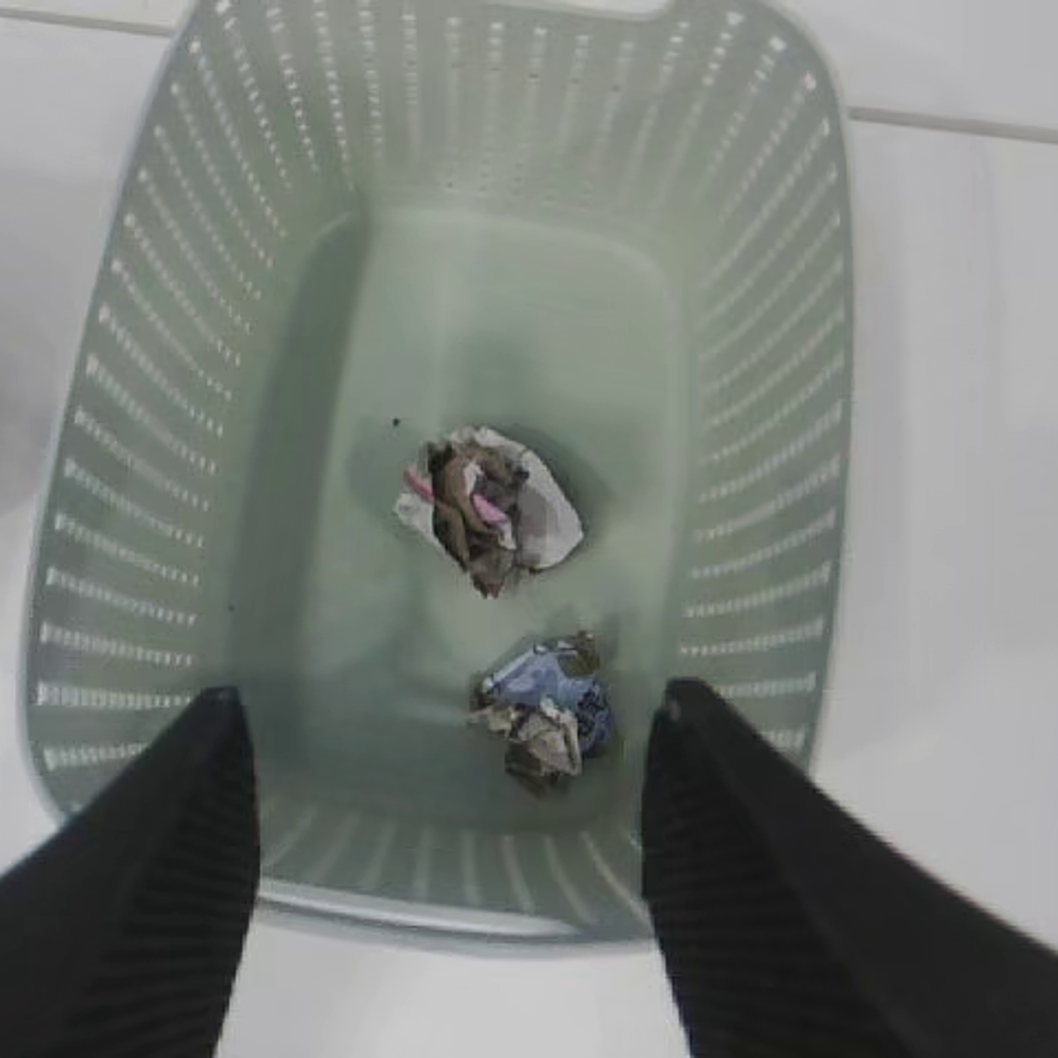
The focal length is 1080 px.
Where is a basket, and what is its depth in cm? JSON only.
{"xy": [552, 225], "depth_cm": 32.3}
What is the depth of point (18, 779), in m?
0.287
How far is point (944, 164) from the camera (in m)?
0.334
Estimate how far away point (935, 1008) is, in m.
0.063
